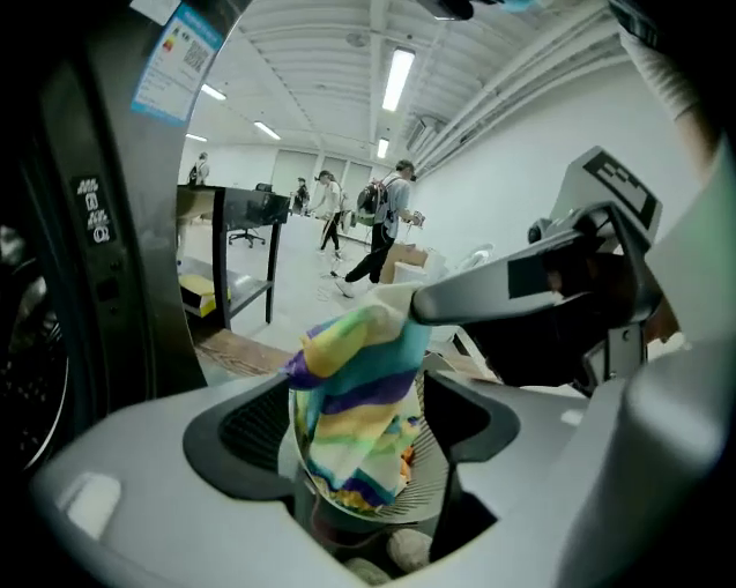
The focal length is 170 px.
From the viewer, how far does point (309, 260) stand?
100.67 inches

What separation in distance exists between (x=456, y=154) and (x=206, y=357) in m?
3.87

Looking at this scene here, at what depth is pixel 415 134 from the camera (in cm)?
241.9

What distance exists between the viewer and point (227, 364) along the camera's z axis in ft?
1.56

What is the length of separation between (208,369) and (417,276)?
6.820 ft

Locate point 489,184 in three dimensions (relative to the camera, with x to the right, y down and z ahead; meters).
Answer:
(1.362, -1.224, 1.530)

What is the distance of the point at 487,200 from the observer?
1559 millimetres

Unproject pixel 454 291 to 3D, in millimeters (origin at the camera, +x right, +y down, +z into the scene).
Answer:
(45, -1, 85)

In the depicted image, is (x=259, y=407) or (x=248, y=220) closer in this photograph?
(x=259, y=407)

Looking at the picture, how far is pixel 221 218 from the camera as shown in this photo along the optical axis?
0.42 meters

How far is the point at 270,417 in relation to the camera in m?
0.06

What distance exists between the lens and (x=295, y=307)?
1.40m

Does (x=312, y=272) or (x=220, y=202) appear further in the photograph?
(x=312, y=272)

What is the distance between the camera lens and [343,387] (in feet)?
0.31

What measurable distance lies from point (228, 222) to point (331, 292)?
1.42m

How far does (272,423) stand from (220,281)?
681 mm

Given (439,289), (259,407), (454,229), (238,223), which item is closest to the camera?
(259,407)
